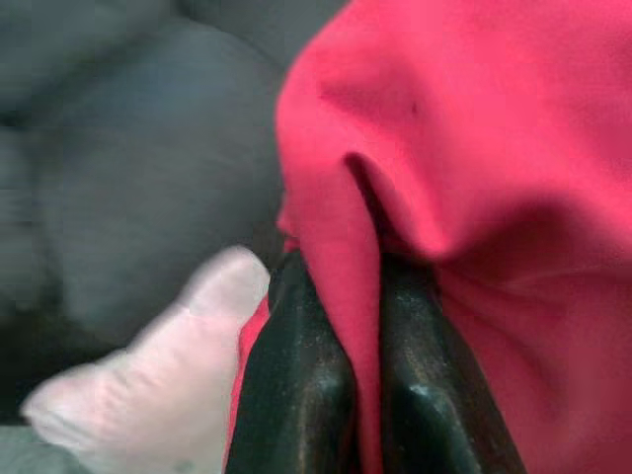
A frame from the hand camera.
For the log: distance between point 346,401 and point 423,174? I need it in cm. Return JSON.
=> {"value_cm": 3.6}
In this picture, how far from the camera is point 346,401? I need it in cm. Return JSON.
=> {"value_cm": 5.2}
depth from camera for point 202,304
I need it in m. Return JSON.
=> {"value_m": 0.631}
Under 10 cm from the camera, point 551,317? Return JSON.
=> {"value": true}
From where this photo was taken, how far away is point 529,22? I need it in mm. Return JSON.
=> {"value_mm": 68}
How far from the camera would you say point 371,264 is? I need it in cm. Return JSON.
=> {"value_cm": 6.0}
